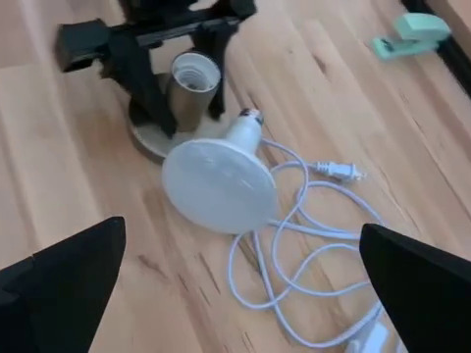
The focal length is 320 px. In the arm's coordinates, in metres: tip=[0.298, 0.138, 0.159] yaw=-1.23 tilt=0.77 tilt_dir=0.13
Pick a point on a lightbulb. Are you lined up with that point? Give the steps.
Lightbulb: at (217, 179)
Going straight down, the gripper lands at: (187, 277)
Error right in the picture ~ 0.012 m
Error up in the picture ~ 0.066 m
Picture right, in the arm's axes = (cos(yaw), sin(yaw)) = (cos(-1.23), sin(-1.23)) = (0.334, -0.942)
Picture up, in the arm's axes = (-sin(yaw), cos(yaw)) = (0.942, 0.334)
Move = error right * picture right + error up * picture up = 0.012 * (0.334, -0.942) + 0.066 * (0.942, 0.334) = (0.066, 0.011) m
New position = tip + move = (0.298, 0.138) + (0.066, 0.011) = (0.364, 0.149) m
Distance to move = sqrt(0.066**2 + 0.011**2) = 0.067 m
Lined up (within 0.02 m)? 0.067 >= 0.02, so no
